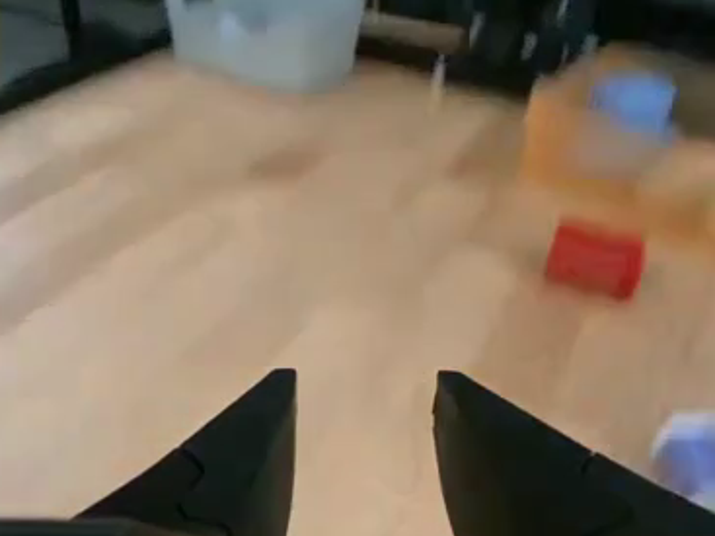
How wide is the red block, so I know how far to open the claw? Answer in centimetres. The red block: about 5.5 centimeters.
